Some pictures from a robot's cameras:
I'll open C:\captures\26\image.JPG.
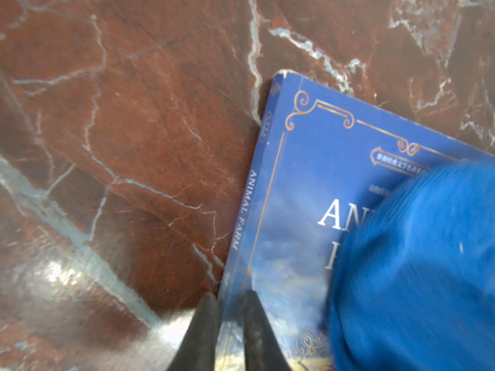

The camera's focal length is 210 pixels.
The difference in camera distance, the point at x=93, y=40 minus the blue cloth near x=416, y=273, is -5.0 centimetres.
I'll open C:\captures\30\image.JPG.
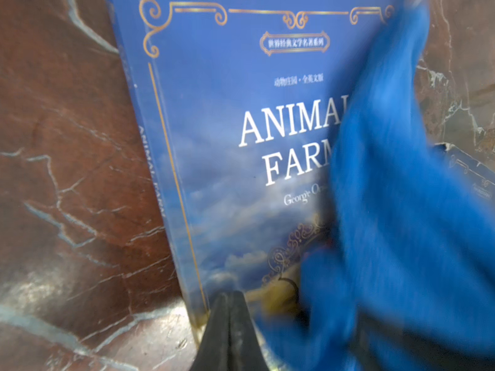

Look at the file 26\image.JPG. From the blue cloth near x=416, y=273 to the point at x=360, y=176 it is 6.0 centimetres.
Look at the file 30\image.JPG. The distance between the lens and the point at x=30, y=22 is 6.2 centimetres.
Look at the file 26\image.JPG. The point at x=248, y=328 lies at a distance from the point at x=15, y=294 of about 8.6 centimetres.
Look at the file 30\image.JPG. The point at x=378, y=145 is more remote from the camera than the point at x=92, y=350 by 3.2 centimetres.
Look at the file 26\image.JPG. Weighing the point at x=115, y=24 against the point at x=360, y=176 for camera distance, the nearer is the point at x=115, y=24.
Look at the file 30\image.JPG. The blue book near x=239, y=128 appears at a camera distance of 9.6 centimetres.
